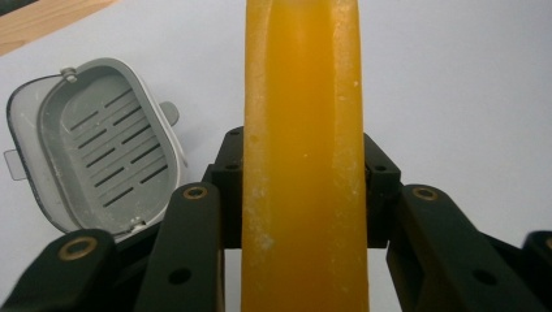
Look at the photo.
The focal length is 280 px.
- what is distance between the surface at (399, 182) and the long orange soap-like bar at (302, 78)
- 4 cm
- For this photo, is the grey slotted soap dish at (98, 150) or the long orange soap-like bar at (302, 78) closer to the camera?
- The long orange soap-like bar
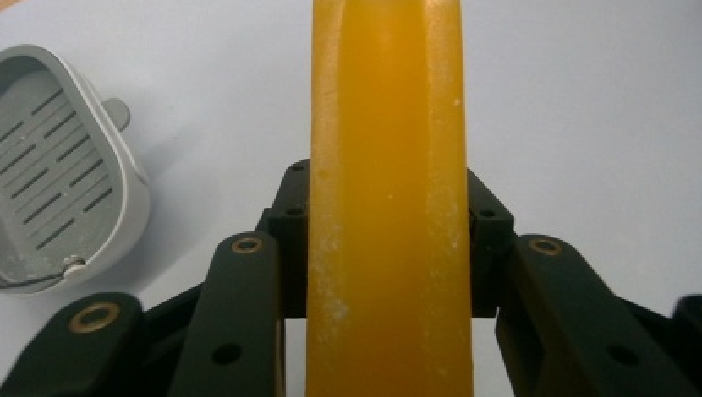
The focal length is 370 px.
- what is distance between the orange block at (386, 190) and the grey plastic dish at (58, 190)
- 19 cm
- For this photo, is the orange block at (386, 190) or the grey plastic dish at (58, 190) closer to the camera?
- The orange block
